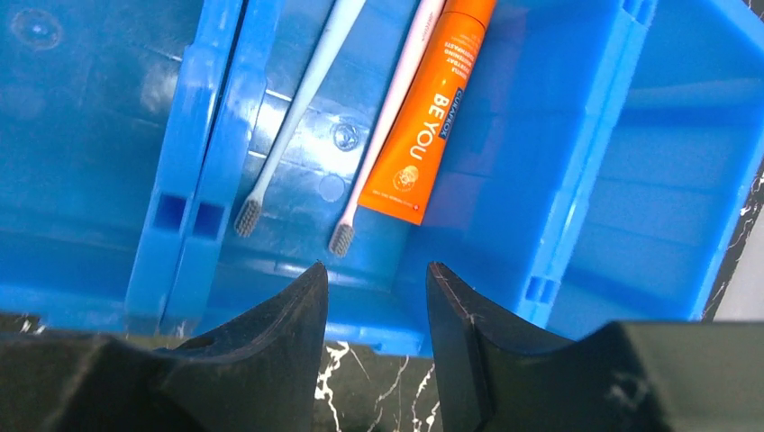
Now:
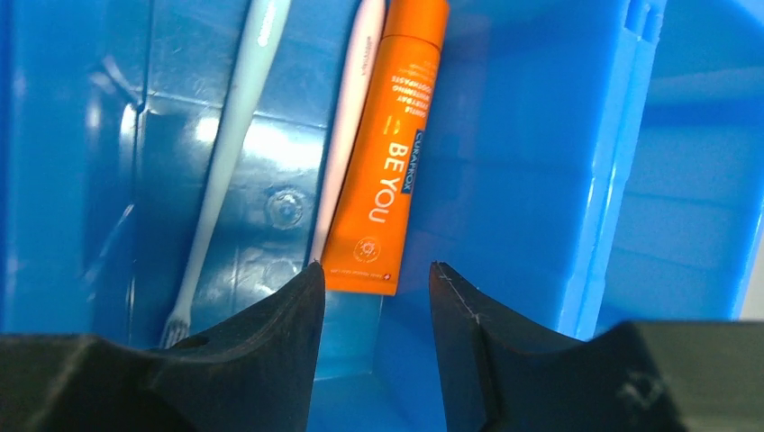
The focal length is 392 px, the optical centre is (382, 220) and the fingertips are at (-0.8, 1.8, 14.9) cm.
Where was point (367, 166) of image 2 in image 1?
[414, 109]
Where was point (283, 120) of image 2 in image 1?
[356, 66]
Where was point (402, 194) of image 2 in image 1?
[439, 138]
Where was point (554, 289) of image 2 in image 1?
[545, 207]
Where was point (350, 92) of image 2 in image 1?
[410, 51]
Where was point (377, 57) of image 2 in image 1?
[435, 27]
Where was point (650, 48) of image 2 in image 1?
[642, 30]
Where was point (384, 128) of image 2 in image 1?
[432, 81]
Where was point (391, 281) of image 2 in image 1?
[419, 212]
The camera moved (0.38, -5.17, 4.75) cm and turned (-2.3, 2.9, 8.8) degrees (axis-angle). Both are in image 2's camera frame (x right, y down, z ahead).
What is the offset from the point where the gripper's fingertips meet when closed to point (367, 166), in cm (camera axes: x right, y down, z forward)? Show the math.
In image 1: (414, 109)
Lens distortion: small
Without the rotation = (414, 109) rotated by (2.3, -2.9, -8.8) degrees = (376, 90)
Parallax in y = 90 - 166 = -76 px
Pixels from centre = 90 - 220 = -130 px
Depth = (focal length · move down - pixels from centre · move ahead) / parallax = (392 · (-5.17) - (-130) · 4.75) / (-76) = (-2026.64 - (-617.5)) / (-76) = -1409.14 / (-76) = 18.5 cm
Right of the camera = (x - centre x) · depth / focal length = (367 - 382) · 18.5 / 392 = -0.7 cm
Down from the camera = (y - centre y) · depth / focal length = (166 - 220) · 18.5 / 392 = -2.5 cm
Offset = (right, down, depth) - fingertips = (-0.7, -2.5, 18.5) - (-0.8, 1.8, 14.9) = (0.1, -4.3, 3.6) cm
Between the fingers? no
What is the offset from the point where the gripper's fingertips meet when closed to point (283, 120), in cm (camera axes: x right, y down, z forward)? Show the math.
In image 1: (356, 66)
Lens distortion: small
Without the rotation = (356, 66) rotated by (2.3, -2.9, -8.8) degrees = (310, 54)
Parallax in y = 54 - 120 = -66 px
Pixels from centre = 54 - 220 = -166 px
Depth = (focal length · move down - pixels from centre · move ahead) / parallax = (392 · (-5.17) - (-166) · 4.75) / (-66) = (-2026.64 - (-788.5)) / (-66) = -1238.14 / (-66) = 18.8 cm
Right of the camera = (x - centre x) · depth / focal length = (283 - 382) · 18.8 / 392 = -4.7 cm
Down from the camera = (y - centre y) · depth / focal length = (120 - 220) · 18.8 / 392 = -4.8 cm
Offset = (right, down, depth) - fingertips = (-4.7, -4.8, 18.8) - (-0.8, 1.8, 14.9) = (-3.9, -6.6, 3.9) cm
Between the fingers? no
